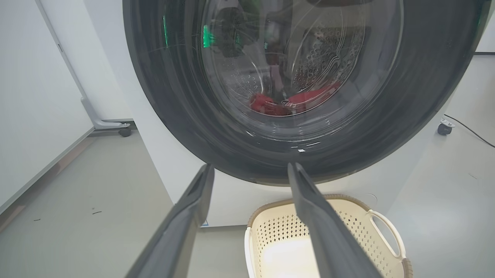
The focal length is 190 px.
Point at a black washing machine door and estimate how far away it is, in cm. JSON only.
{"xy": [174, 97], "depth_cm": 27.8}
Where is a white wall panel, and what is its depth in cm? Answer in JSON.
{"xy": [35, 97], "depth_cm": 71.1}
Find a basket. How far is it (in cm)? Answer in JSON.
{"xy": [348, 197], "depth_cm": 42.2}
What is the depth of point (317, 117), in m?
0.35
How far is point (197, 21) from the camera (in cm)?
25.8
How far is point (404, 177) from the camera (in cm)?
41.1
